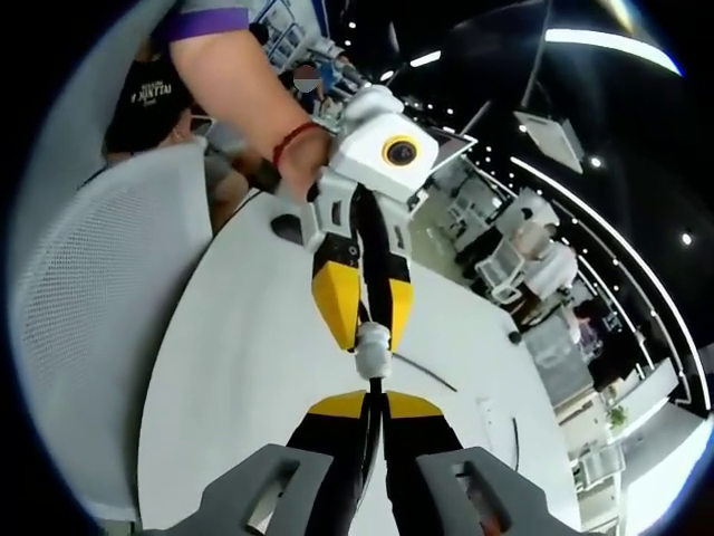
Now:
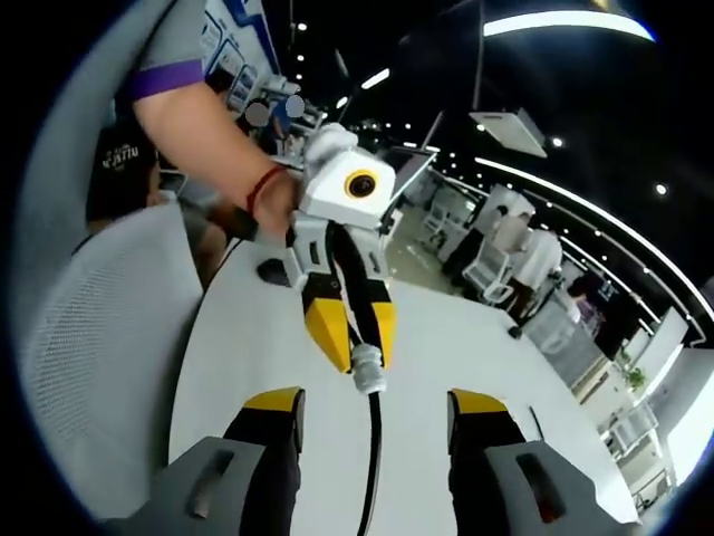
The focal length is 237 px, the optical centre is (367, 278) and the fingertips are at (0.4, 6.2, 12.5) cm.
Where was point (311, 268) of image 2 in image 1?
[330, 228]
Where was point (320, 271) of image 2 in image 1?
[340, 233]
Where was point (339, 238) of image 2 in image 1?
[365, 204]
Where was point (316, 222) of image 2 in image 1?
[344, 182]
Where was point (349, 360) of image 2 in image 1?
[354, 337]
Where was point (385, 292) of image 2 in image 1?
[406, 270]
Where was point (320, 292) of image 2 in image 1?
[336, 255]
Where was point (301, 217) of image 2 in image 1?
[329, 174]
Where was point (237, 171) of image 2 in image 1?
[267, 121]
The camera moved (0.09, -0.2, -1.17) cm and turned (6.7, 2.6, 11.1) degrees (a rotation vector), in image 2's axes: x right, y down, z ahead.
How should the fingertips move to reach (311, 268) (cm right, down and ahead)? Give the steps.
Same point in image 1: (330, 228)
Lens distortion: small
Without the rotation = (330, 228) rotated by (-6.7, -2.6, -11.1) degrees = (313, 265)
Parallax in y = 265 − 268 = -3 px, too small to triangulate
Estimated depth ≈ 16.4 cm
Right of the camera = (x − centre x) × depth ÷ focal length = (311 − 367) × 16.4 ÷ 237 = -3.9 cm
Down from the camera = (y − centre y) × depth ÷ focal length = (268 − 278) × 16.4 ÷ 237 = -0.7 cm
Offset = (right, down, depth) − fingertips = (-3.9, -0.7, 16.4) − (0.4, 6.2, 12.5) = (-4.3, -6.9, 3.9) cm
Between the fingers? no
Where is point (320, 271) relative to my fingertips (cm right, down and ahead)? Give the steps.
Same point in image 1: (340, 233)
Lens distortion: small
Without the rotation = (340, 233) rotated by (-6.7, -2.6, -11.1) degrees = (324, 268)
Parallax in x = 324 − 320 = 4 px, too small to triangulate
Estimated depth ≈ 16.5 cm
Right of the camera = (x − centre x) × depth ÷ focal length = (320 − 367) × 16.5 ÷ 237 = -3.3 cm
Down from the camera = (y − centre y) × depth ÷ focal length = (271 − 278) × 16.5 ÷ 237 = -0.5 cm
Offset = (right, down, depth) − fingertips = (-3.3, -0.5, 16.5) − (0.4, 6.2, 12.5) = (-3.7, -6.7, 4.0) cm
Between the fingers? no
